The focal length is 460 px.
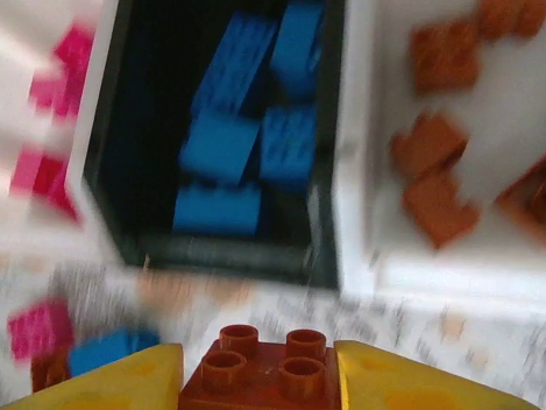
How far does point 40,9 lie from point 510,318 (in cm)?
33.8

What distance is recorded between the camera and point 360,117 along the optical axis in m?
0.181

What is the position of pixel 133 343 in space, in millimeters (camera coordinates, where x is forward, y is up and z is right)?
(245, -75, -76)

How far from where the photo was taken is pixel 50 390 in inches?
2.78

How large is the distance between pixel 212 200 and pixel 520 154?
0.159m

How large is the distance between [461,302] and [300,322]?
8.5 cm

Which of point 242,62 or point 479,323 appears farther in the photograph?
point 242,62

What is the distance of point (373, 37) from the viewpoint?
0.190 m

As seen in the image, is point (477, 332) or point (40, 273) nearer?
point (477, 332)

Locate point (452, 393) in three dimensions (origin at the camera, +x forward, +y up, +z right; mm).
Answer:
(71, -29, 27)

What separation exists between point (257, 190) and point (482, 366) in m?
0.138

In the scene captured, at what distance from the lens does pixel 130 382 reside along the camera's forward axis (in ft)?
0.240

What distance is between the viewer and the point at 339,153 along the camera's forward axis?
7.10 inches

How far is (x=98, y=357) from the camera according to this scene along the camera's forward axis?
0.244 meters

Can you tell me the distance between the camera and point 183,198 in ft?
0.805

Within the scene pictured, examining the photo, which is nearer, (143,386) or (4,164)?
(143,386)

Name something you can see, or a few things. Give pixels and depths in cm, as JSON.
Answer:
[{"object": "black tray", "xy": [178, 54], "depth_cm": 26.7}]

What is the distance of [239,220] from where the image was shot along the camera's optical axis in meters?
0.233
